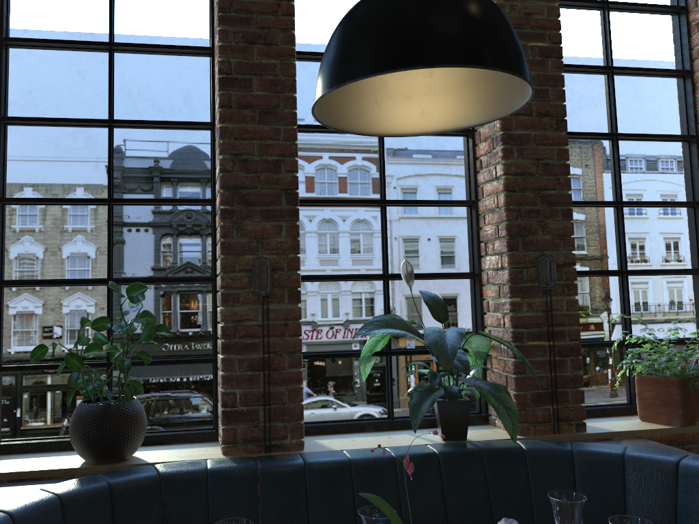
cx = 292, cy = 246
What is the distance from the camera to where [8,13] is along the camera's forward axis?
8.44 feet

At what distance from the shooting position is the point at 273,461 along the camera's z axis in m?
2.18

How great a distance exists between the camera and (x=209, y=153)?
266 cm

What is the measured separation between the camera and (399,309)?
2.75 meters

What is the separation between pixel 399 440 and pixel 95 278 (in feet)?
4.69

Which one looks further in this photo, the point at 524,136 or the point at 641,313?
the point at 641,313

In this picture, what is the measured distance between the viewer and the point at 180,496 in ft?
6.73

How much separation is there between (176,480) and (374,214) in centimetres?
141

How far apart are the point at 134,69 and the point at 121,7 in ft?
0.95

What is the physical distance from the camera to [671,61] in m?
3.12

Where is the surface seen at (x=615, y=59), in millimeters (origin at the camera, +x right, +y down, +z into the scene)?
(1642, -951, 3062)

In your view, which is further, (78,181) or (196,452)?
(78,181)

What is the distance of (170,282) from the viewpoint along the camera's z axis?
255cm

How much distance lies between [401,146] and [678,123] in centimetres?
151

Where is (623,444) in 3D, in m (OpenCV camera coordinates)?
(1.34, 0.80, 2.43)

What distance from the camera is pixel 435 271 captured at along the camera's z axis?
2793 millimetres

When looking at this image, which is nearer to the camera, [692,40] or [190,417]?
[190,417]

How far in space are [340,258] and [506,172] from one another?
805 millimetres

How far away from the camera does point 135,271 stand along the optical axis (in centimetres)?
256

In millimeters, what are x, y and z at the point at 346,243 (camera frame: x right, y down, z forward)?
(245, -12, 2733)

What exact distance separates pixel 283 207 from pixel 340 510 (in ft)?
3.76

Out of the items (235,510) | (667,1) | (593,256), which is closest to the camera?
(235,510)

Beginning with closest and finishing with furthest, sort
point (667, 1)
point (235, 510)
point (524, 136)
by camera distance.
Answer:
point (235, 510) → point (524, 136) → point (667, 1)
